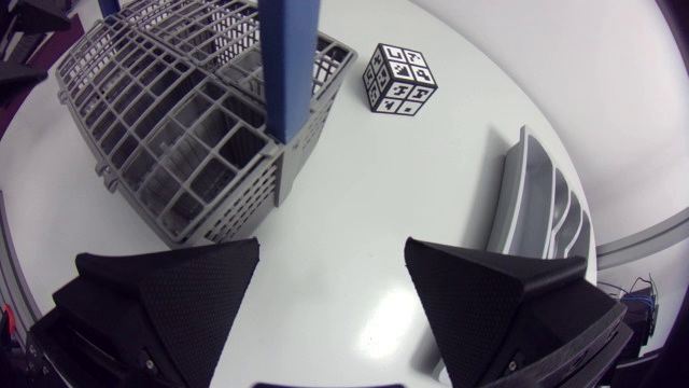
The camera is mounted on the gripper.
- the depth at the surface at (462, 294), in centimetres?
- ~6.0 centimetres
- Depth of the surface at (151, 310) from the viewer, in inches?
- ~1.4 inches
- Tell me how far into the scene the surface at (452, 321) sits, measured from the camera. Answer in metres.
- ~0.063 metres
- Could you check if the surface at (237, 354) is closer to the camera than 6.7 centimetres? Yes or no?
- No
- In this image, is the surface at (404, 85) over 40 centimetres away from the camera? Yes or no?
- No
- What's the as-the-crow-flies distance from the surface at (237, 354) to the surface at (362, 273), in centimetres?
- ~13.6 centimetres
